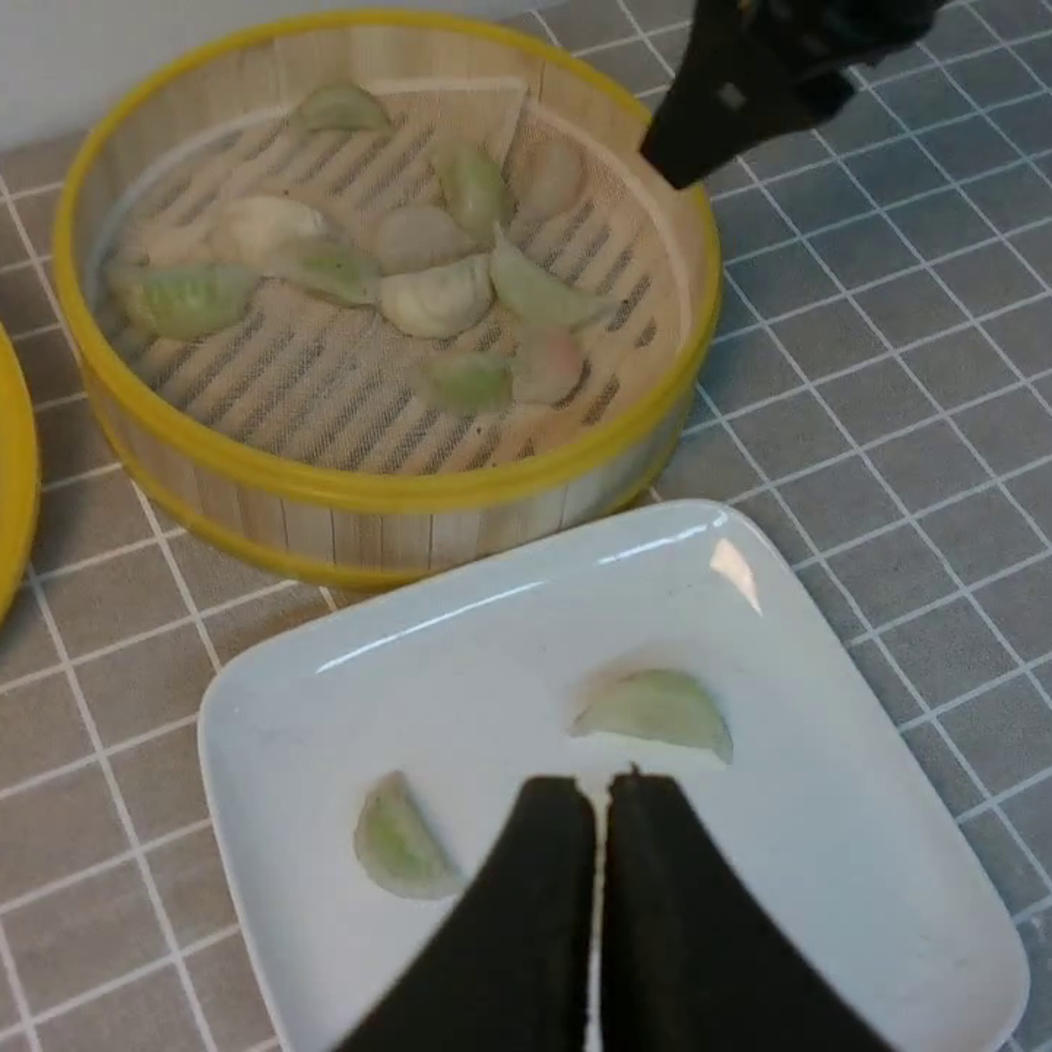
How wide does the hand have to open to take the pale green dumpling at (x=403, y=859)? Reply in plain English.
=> The pale green dumpling at (x=403, y=859): about 2.6 centimeters.
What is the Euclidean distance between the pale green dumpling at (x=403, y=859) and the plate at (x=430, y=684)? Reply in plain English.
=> Straight line: 7.0 centimeters.
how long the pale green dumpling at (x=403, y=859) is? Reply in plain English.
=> Around 4.0 centimeters, longest side.
